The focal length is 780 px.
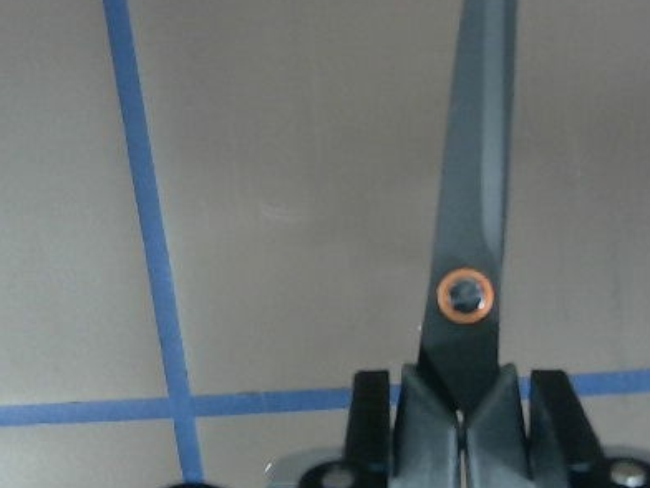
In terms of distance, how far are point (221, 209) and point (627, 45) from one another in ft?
0.576

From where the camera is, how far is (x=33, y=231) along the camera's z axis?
347mm

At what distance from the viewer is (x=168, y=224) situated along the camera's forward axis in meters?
0.336

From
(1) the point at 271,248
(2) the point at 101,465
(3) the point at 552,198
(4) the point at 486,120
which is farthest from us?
(2) the point at 101,465

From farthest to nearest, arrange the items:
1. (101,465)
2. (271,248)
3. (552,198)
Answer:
(101,465), (271,248), (552,198)

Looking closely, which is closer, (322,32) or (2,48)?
(322,32)

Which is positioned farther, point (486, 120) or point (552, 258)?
point (552, 258)

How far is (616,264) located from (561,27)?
97 mm

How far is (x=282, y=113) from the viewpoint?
31.6cm

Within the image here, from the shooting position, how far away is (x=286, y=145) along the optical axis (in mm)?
318

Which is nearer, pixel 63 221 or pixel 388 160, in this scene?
pixel 388 160

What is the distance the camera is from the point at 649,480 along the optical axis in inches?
4.14

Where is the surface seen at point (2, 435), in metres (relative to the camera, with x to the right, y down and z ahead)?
(-0.146, 0.087, 0.373)

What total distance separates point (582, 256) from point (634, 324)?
36 millimetres

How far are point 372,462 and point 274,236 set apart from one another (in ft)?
0.696

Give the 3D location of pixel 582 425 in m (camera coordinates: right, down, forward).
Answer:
(0.043, 0.031, 0.127)

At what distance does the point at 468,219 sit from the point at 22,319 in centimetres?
26.6

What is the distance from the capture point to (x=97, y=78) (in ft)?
1.070

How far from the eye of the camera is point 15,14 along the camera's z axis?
0.326 meters

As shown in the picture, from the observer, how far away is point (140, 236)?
339mm

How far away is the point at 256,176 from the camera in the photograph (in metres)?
0.324

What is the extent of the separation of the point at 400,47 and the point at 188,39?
85 millimetres

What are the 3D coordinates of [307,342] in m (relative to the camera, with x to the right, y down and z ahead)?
(-0.007, 0.042, 0.336)
